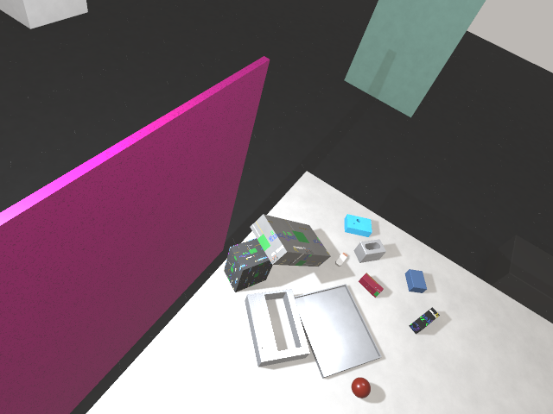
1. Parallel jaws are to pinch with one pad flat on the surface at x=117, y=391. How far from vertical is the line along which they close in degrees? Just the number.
0
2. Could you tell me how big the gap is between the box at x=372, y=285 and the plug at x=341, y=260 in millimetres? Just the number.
58
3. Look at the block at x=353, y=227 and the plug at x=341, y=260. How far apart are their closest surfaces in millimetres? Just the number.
75
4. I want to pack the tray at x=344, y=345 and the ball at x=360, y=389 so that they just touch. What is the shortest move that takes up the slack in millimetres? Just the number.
25
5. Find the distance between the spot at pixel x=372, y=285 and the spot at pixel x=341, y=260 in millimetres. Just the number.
101
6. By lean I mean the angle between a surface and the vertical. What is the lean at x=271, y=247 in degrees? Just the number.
36
